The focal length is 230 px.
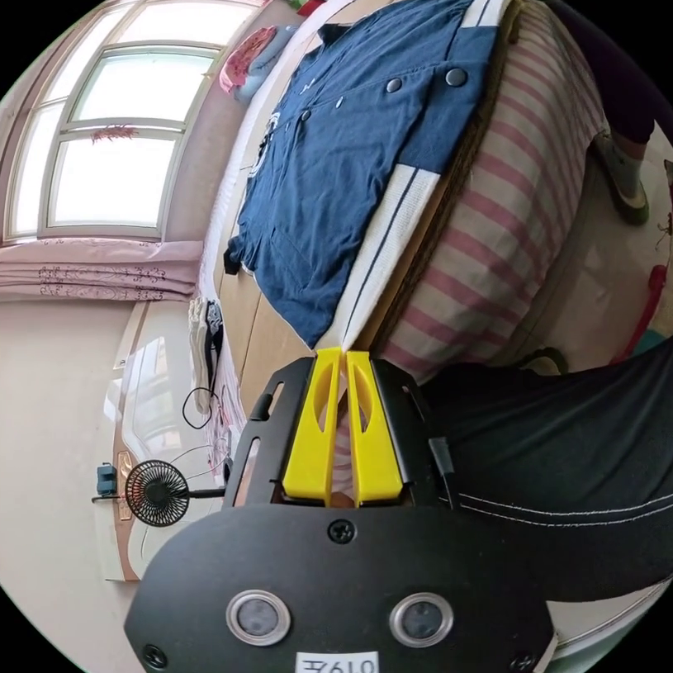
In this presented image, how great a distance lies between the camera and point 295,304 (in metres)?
0.318

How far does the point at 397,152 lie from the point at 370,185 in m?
0.043

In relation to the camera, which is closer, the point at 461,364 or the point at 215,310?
the point at 461,364

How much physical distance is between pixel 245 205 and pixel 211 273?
0.871m

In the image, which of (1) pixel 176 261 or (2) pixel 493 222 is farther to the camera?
(1) pixel 176 261

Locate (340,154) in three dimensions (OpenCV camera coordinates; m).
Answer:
(0.006, -0.233, 0.247)

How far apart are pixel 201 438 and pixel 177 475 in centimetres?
67.7

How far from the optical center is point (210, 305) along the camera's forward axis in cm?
107.2

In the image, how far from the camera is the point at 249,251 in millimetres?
510

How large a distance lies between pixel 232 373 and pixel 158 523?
22.71 inches

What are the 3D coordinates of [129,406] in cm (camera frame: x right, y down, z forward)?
(-136.1, 43.6, 110.5)

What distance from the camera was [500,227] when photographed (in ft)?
0.584

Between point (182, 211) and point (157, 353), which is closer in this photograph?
point (157, 353)

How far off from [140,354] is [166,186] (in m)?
1.806

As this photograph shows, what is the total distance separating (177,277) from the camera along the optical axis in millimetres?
2087

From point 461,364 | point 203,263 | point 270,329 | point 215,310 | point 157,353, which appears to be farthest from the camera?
point 203,263

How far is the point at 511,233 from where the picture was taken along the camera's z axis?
17.9 cm

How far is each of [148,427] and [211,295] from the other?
92.2 cm

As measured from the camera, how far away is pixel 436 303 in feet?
0.714

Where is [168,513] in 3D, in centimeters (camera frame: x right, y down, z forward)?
(-54.7, 56.2, 48.9)

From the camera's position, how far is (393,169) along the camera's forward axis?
182 millimetres

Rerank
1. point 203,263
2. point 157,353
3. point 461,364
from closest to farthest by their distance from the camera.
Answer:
point 461,364
point 157,353
point 203,263

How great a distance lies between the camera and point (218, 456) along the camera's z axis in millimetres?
864
